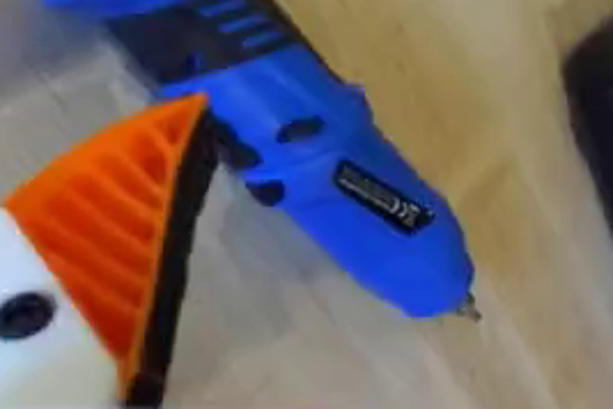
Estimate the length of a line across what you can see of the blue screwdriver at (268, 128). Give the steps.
True span ≈ 4.6 cm
Edge pixels: (232, 168), (325, 67)
Span in the image = √((325 − 232)² + (168 − 67)²) = 137 px
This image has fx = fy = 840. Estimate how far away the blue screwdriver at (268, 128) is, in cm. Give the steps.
Depth = focal length × true span / span in the image = 840 × 4.6 / 137 = 28.2 cm
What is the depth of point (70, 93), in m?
0.27
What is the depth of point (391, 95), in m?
0.35
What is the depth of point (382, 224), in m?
0.30
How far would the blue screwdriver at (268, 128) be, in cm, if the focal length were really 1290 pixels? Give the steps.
Depth = focal length × true span / span in the image = 1290 × 4.6 / 137 = 43.3 cm
